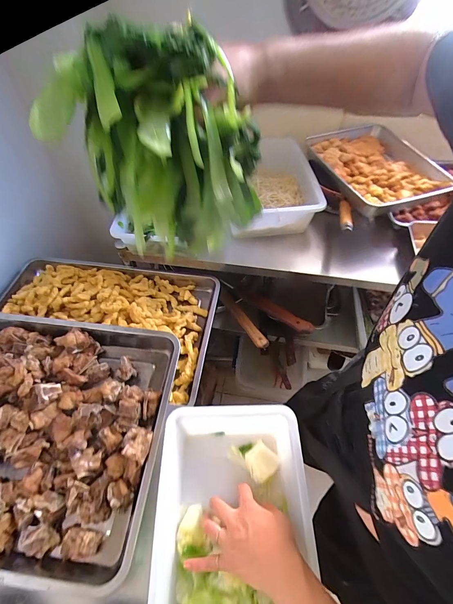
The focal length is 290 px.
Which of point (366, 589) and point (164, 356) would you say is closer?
point (366, 589)

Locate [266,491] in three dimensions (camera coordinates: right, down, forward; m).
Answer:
(0.064, 0.301, 0.465)

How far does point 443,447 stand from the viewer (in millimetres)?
179

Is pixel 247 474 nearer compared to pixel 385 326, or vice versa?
pixel 385 326

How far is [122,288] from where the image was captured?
798mm

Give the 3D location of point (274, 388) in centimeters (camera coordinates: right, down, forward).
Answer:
(19.8, 35.5, 119.9)

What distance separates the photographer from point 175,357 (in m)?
0.568

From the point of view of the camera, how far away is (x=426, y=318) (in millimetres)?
213

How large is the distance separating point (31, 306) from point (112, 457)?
18.17 inches

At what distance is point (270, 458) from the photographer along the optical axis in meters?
0.488

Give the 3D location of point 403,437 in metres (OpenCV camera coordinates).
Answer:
(0.125, 0.096, 0.208)

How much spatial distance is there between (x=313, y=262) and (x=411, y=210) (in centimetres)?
35.4

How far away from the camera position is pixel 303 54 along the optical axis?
28.9 centimetres

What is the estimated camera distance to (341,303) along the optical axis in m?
1.078

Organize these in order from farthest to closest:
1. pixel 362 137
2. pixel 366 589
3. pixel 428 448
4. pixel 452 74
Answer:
pixel 362 137 → pixel 366 589 → pixel 452 74 → pixel 428 448

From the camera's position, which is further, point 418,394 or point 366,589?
point 366,589

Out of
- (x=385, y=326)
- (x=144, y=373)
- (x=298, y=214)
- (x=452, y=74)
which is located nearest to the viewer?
(x=385, y=326)

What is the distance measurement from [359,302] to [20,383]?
0.979 m

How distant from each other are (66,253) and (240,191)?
86.6cm

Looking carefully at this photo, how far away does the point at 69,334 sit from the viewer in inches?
22.96

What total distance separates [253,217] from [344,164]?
2.193ft

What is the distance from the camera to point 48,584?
1.256 ft

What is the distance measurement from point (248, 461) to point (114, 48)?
20.63 inches
